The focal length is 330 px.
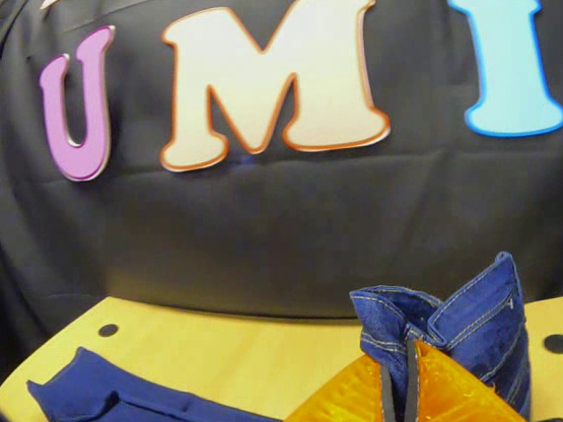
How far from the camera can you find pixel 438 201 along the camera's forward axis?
1.573 feet

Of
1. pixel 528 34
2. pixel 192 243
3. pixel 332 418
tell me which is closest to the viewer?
pixel 332 418

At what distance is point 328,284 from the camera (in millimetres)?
581

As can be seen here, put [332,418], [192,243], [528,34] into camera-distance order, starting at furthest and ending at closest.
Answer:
[192,243] > [528,34] > [332,418]

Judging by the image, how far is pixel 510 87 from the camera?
380 millimetres

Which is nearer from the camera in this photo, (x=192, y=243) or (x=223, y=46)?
(x=223, y=46)

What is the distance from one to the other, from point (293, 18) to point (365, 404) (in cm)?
55.3

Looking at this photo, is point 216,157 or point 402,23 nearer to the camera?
point 402,23

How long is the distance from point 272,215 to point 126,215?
357 mm

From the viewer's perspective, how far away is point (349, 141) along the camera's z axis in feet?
1.580

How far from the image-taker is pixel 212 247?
0.622m

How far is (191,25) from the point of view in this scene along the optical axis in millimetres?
494

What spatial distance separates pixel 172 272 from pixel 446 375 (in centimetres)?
66.4

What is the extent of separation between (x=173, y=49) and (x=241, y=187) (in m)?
0.324

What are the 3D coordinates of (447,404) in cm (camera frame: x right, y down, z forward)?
(4.4, 7.0, 7.4)

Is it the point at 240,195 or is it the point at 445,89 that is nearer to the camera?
the point at 445,89

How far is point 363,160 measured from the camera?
493 mm

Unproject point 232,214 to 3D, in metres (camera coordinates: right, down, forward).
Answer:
(-0.091, 0.008, 0.592)

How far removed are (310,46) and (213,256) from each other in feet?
1.502

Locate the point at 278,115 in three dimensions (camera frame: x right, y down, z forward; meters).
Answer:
(-0.012, -0.170, 0.500)

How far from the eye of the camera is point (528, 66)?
1.174ft

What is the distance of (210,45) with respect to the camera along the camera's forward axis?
49.5 cm

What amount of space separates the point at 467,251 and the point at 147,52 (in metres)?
0.741
